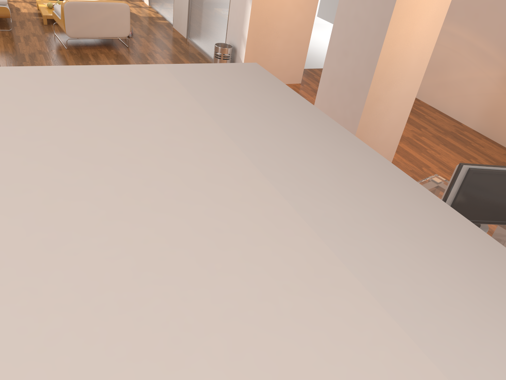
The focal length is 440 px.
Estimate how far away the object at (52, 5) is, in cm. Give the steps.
Edges: (46, 4), (60, 4)
Physical size ~ 23.7 cm
Size in pixels = 60 - 46 = 14 px
Depth = focal length * physical size / size in pixels = 440 * 23.7 / 14 = 744.9 cm
